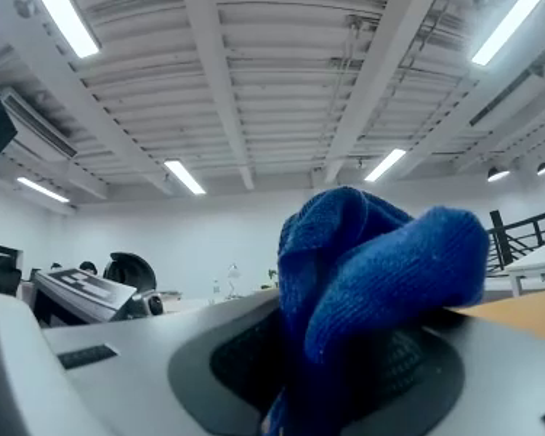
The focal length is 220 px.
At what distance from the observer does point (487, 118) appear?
206.2cm

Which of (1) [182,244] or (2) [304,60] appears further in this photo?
(1) [182,244]

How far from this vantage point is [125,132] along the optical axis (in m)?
2.86

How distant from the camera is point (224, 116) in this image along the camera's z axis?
2.39 meters

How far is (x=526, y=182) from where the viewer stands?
276.0 cm

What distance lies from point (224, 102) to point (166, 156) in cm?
189.5

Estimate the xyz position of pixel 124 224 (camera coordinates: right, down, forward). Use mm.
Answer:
(-2869, 212, 4100)

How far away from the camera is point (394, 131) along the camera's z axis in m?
2.97

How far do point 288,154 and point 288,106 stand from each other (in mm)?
1201

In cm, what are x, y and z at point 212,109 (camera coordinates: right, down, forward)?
(-78.5, -129.9, 254.0)

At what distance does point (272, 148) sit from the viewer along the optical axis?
343.6 centimetres

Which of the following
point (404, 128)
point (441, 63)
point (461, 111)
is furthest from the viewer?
point (404, 128)

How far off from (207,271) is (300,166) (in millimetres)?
2507

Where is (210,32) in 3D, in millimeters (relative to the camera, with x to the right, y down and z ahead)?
(-561, -1376, 1348)

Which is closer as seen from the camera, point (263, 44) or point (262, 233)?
point (263, 44)

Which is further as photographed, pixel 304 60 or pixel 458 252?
pixel 304 60

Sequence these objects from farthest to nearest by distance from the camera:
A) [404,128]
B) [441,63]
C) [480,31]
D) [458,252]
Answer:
[404,128], [441,63], [480,31], [458,252]

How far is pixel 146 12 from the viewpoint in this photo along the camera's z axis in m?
1.27

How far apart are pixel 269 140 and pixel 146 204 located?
2755 millimetres

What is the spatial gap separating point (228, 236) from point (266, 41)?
312.5cm

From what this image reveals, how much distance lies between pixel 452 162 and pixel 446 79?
2.65 meters

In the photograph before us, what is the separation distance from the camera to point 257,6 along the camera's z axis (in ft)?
4.15

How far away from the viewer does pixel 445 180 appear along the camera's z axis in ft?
11.99
